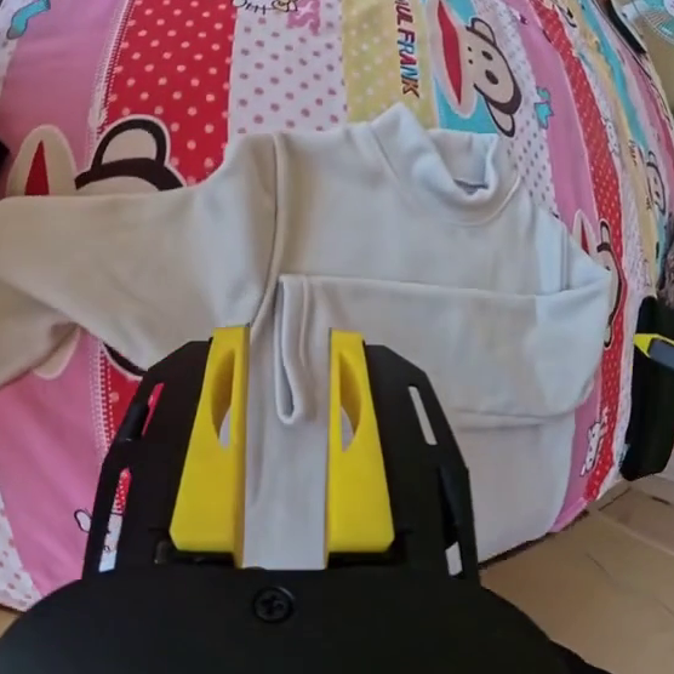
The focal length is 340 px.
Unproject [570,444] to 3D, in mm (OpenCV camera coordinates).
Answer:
(307, 136, 378)

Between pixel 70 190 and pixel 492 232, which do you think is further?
pixel 492 232

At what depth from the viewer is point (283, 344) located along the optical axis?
0.228m

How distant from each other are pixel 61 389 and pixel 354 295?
227 millimetres

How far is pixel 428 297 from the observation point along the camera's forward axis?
274 millimetres

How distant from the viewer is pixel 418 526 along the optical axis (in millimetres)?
66

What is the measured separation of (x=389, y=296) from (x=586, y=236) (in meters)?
0.361

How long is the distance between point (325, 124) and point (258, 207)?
0.103m

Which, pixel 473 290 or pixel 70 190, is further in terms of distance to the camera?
pixel 473 290

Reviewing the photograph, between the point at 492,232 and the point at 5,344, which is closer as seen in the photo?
the point at 5,344

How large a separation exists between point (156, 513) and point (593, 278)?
45.4cm

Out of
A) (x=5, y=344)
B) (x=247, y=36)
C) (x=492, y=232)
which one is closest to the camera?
(x=5, y=344)

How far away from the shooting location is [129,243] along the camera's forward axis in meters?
0.198

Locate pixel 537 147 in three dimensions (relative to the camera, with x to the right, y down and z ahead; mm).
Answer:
(270, -244, 369)

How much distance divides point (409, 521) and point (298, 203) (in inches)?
8.70

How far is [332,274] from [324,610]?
0.732 ft

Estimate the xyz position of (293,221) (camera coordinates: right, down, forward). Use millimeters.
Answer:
(-30, -83, 235)

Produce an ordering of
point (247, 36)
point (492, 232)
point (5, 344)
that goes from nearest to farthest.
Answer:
point (5, 344) → point (247, 36) → point (492, 232)

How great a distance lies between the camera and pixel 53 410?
0.186 metres

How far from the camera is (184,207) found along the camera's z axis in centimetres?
20.9

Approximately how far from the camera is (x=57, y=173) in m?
0.179

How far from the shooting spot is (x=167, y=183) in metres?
0.208

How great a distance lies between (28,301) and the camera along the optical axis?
17.3 centimetres
